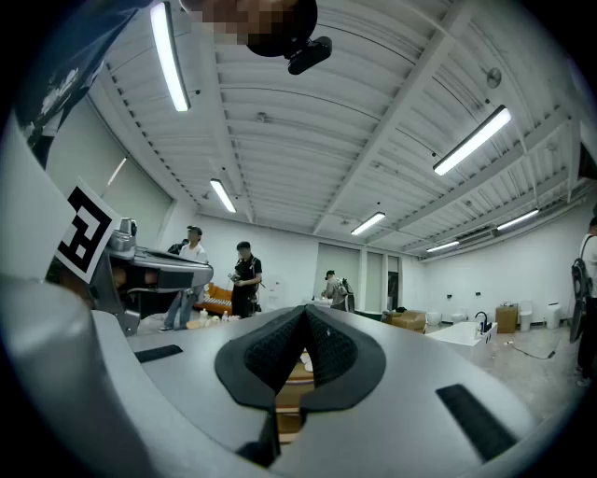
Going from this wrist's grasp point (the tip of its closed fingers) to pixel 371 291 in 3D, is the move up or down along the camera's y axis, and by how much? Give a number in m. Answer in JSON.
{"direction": "down", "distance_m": 1.720}

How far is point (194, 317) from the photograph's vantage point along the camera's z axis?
231.8cm

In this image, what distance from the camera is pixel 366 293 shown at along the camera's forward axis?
4234mm

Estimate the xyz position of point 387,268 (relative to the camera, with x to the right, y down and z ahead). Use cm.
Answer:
(289.5, 105.8, 455.1)

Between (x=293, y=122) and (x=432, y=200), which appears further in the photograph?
(x=432, y=200)

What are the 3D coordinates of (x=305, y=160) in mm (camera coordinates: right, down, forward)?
(-5, -1162, 1933)

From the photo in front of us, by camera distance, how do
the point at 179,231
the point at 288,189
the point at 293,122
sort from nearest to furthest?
the point at 293,122, the point at 288,189, the point at 179,231

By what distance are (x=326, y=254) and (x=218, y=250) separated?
10.676 feet

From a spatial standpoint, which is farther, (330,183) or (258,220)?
(258,220)

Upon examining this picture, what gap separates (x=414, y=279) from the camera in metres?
4.360

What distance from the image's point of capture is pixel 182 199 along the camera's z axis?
9.948 feet

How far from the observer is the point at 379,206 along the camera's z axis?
106.80 inches

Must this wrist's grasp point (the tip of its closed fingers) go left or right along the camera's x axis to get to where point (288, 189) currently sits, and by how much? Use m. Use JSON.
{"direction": "left", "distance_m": 0.329}

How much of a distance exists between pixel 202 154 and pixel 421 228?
16.934 feet

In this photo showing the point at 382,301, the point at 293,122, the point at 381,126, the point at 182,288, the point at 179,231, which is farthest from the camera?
the point at 382,301

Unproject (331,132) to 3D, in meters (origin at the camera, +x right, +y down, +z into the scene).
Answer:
(0.310, -1.283, 1.452)

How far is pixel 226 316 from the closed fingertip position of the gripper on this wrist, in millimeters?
1843

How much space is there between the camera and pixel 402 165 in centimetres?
166.6

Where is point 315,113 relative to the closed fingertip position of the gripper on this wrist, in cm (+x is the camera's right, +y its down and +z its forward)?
(11.6, -142.8, 114.3)

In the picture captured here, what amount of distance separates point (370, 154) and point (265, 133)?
1.362 metres

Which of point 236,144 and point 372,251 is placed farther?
point 372,251

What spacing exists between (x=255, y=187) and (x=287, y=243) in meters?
1.936

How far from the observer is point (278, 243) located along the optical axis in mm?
4109

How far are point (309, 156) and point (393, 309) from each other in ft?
17.499

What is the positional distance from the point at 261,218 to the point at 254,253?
104.3 centimetres

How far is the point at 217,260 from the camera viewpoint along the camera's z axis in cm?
360.8

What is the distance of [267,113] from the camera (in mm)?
1287
